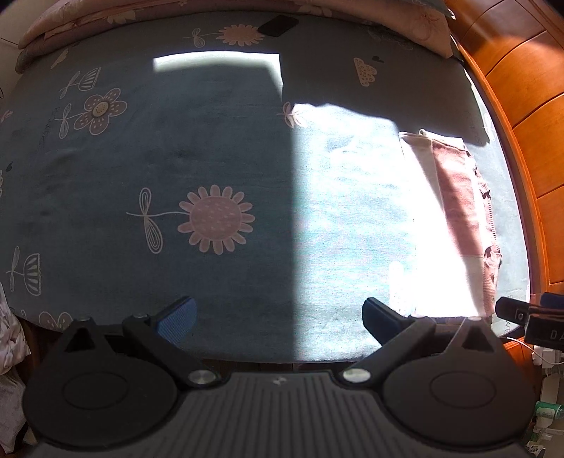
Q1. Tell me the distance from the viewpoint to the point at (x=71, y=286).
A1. 0.413 metres

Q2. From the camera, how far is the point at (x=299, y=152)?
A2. 0.528 metres

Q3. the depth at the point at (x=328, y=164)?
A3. 0.525 metres

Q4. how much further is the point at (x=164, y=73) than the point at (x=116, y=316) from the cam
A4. 0.154 metres

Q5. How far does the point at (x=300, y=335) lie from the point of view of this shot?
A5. 0.437 metres

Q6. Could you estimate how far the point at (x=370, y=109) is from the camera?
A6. 0.580 metres

